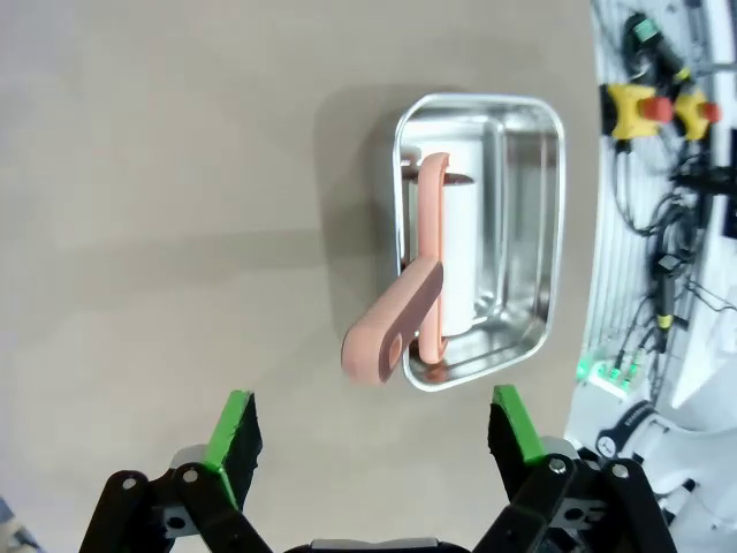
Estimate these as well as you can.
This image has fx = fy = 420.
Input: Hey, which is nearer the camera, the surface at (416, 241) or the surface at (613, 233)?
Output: surface at (416, 241)
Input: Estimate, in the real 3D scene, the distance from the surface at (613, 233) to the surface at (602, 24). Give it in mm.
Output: 334
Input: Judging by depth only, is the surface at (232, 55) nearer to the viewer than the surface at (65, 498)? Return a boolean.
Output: true
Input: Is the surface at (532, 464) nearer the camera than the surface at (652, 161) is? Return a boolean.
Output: true
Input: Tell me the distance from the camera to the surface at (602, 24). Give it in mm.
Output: 471
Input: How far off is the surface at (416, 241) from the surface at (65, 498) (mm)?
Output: 345
